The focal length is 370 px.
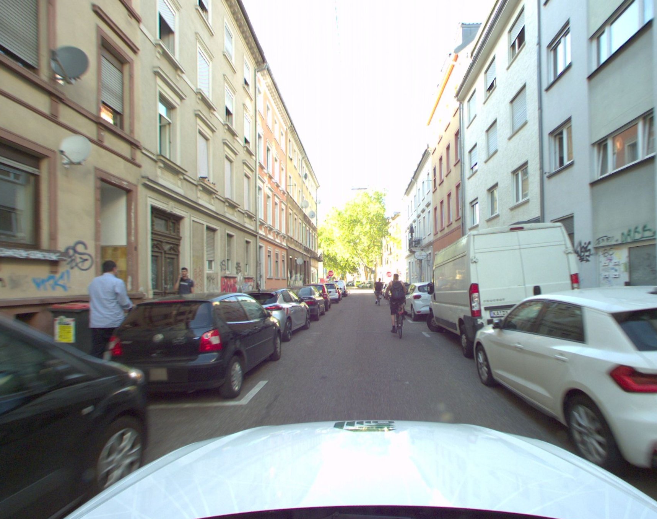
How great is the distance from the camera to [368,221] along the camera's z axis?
2943 inches

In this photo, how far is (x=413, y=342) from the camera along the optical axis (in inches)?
360

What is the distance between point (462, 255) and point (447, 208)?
1843 centimetres

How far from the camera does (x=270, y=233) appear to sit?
2542cm

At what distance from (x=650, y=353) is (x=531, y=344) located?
4.31ft

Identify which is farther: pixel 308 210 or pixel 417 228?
pixel 308 210

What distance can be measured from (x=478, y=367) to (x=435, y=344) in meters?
3.53

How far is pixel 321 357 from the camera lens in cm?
759

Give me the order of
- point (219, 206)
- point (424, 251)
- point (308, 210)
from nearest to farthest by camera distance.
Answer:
point (219, 206) → point (424, 251) → point (308, 210)

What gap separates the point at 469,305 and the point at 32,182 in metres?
8.73

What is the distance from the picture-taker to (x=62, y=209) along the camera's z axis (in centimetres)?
811

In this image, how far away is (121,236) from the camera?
10361 millimetres

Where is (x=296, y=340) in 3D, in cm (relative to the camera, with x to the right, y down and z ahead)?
(-82, 220, 1022)

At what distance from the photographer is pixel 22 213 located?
914 centimetres

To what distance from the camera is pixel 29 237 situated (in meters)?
7.81

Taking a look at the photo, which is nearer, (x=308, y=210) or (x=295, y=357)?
(x=295, y=357)

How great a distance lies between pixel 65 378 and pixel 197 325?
2.67 m

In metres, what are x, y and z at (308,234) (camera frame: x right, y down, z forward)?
(-2.12, -2.81, 43.14)

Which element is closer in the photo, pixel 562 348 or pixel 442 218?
pixel 562 348

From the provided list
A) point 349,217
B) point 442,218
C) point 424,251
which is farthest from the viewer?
point 349,217

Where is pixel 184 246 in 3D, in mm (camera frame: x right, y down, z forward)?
(-4866, -425, 13307)

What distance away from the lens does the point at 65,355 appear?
2.54 metres

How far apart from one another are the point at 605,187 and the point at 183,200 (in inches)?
484
